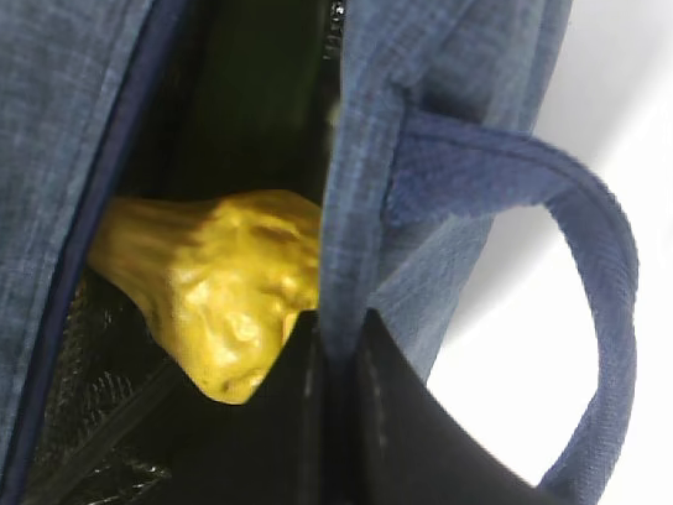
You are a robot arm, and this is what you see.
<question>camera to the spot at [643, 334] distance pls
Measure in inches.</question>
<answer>10.4 inches</answer>
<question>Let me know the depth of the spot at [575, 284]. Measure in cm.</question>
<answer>27.4 centimeters</answer>
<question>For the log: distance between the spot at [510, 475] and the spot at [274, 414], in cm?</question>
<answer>3.1 centimeters</answer>
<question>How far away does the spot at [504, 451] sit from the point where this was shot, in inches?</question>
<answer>11.8 inches</answer>
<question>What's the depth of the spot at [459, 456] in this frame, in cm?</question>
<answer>7.3 centimeters</answer>
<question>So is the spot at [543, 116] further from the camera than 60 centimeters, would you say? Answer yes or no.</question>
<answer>No</answer>
